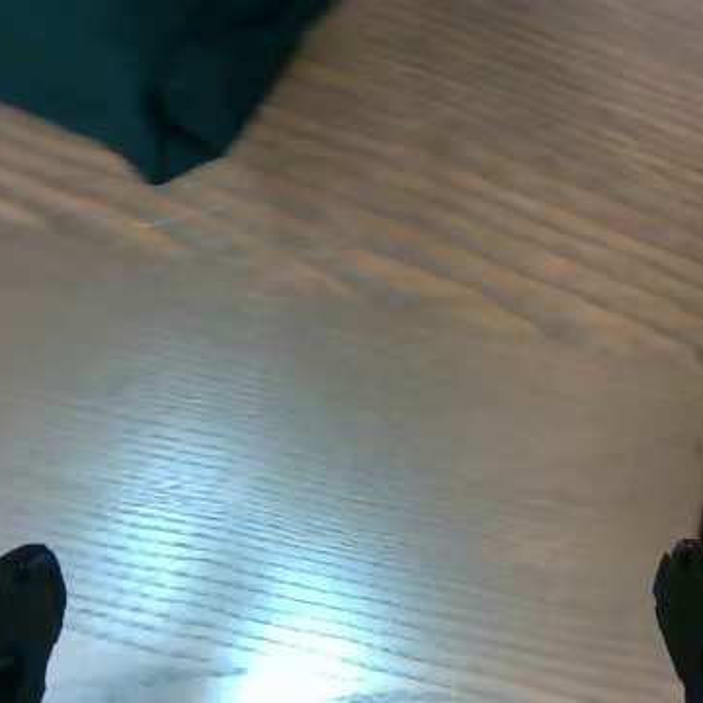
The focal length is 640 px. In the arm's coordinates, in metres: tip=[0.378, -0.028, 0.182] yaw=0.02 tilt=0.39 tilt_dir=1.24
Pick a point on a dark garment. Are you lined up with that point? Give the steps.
Dark garment: at (147, 71)
Spot straight below the gripper: (298, 390)
Error right in the image ≈ -0.055 m
Error up in the image ≈ 0.120 m
Image right, in the arm's axes = (cos(yaw), sin(yaw)) = (cos(0.02), sin(0.02)) = (1.000, 0.020)
Image up, in the arm's axes = (-sin(yaw), cos(yaw)) = (-0.020, 1.000)
Move = error right × image right + error up × image up = -0.055 × (1.000, 0.020) + 0.120 × (-0.020, 1.000) = (-0.057, 0.119) m
Target = tip + move = (0.378, -0.028) + (-0.057, 0.119) = (0.321, 0.091) m
Distance to move = √((-0.057)² + 0.119²) = 0.132 m
Lined up (within 0.02 m)? 0.132 ≥ 0.02, so no
